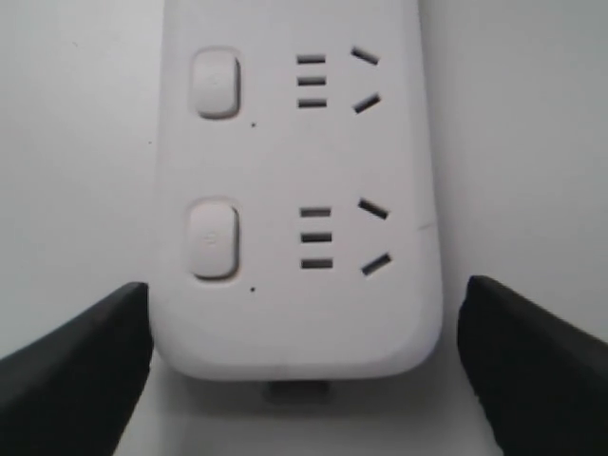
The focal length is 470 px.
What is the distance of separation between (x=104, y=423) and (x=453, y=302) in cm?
9.5

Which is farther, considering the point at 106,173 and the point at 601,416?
the point at 106,173

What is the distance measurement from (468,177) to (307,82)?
2.37 inches

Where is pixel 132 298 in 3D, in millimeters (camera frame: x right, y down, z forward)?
(-40, 22, 111)

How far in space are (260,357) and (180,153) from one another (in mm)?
54

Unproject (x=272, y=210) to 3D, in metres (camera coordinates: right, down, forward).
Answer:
(-0.007, 0.001, 0.116)

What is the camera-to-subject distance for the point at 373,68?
0.123 meters

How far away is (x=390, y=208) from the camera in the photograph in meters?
0.115

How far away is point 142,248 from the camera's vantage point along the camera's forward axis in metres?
0.143

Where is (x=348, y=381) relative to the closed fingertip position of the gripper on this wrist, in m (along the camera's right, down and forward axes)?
(0.011, 0.018, 0.014)

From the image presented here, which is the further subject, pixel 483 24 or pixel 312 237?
pixel 483 24

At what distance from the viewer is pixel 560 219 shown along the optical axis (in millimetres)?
143

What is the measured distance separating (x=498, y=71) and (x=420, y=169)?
0.061m

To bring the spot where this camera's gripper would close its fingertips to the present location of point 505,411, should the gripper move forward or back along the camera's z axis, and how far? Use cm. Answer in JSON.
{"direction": "back", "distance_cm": 2.2}

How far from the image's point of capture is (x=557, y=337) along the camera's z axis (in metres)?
0.084

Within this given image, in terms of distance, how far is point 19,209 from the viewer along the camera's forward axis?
0.482 ft

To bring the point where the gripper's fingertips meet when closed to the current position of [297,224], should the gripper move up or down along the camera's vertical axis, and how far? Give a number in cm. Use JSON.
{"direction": "up", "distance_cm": 2.8}

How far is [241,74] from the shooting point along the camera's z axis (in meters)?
0.124

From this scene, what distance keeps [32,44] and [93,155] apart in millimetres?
47

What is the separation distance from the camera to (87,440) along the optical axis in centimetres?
9.0

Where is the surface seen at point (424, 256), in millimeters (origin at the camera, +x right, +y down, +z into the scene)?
(29, 12, 113)

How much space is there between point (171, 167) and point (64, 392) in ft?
0.187

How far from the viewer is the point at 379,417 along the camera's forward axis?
0.429ft

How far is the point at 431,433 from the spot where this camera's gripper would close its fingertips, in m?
0.046

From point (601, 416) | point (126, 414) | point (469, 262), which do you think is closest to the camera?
point (601, 416)

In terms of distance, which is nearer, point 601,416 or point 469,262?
point 601,416

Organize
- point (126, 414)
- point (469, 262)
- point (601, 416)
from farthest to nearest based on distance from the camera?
point (469, 262) → point (126, 414) → point (601, 416)
